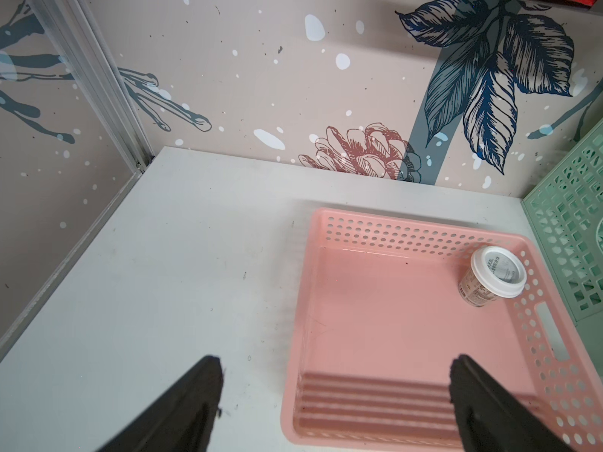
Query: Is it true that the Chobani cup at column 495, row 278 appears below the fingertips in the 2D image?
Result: No.
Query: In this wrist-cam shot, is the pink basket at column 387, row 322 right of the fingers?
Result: yes
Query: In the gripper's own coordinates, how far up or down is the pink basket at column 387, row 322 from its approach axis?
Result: Move the gripper 0.202 metres down.
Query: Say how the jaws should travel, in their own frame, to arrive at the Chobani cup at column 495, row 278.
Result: The gripper should go 0.214 metres right, 0.132 metres down and 0.210 metres forward.
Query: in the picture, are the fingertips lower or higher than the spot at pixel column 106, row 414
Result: The fingertips are higher in the picture.
